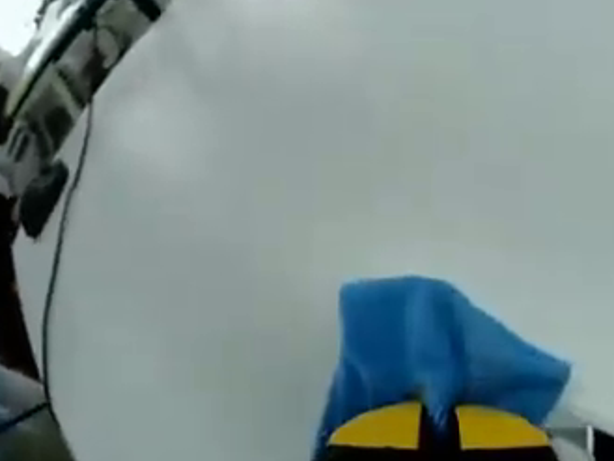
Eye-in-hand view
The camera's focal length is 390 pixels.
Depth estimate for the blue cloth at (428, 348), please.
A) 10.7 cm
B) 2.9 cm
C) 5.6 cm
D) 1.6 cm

A) 10.7 cm

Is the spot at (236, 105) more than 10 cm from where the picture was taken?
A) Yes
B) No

A) Yes

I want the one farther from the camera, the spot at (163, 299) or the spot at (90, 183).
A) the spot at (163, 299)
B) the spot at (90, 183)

B) the spot at (90, 183)

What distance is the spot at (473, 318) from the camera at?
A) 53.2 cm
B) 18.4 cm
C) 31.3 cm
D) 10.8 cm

D) 10.8 cm

